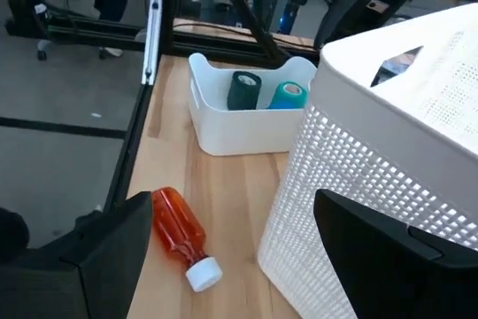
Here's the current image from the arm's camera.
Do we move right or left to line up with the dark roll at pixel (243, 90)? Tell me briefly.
Measured against the claw, the dark roll at pixel (243, 90) lies right.

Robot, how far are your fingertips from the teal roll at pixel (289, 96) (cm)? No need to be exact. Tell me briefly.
The teal roll at pixel (289, 96) sits 34 centimeters from the gripper's fingertips.

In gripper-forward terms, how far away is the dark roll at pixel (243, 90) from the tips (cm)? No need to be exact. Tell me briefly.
The axial distance from the jaws to the dark roll at pixel (243, 90) is 34 centimeters.

